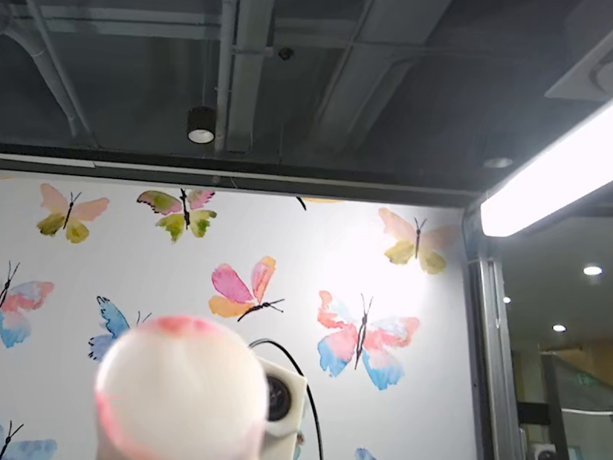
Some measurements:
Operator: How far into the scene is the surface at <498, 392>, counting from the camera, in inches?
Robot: 30.8
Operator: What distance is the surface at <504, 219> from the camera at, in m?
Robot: 0.747
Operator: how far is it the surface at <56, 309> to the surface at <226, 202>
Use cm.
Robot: 30.6
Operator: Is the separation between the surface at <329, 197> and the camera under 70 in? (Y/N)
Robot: Y
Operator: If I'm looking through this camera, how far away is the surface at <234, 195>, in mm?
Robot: 799
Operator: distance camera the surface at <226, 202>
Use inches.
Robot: 31.2
